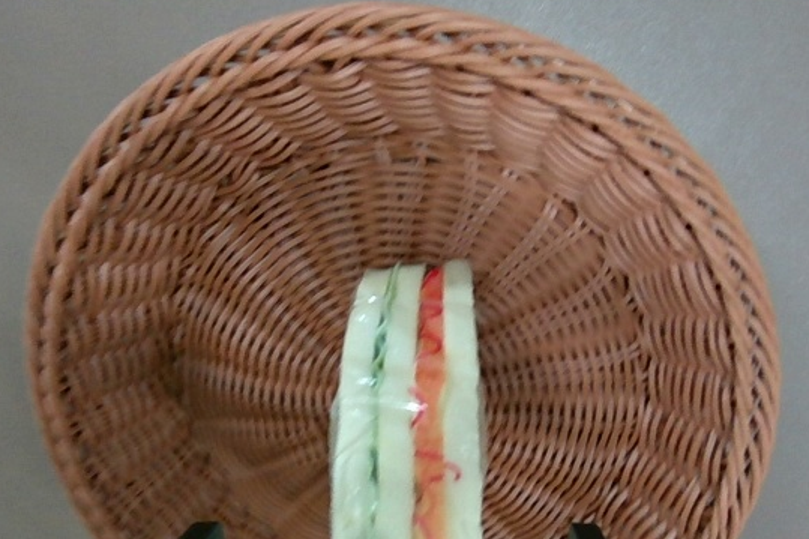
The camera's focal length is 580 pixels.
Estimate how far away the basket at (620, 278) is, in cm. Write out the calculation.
Real span ≈ 28.3 cm
Edge pixels: (27, 330), (779, 366)
Apparent span = sqrt((779 - 27)^2 + (366 - 330)^2) = 753 px
Depth = focal length * real span / apparent span = 580 * 28.3 / 753 = 21.8 cm
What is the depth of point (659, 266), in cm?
21.9
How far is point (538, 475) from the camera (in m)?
0.276
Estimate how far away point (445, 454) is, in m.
0.193
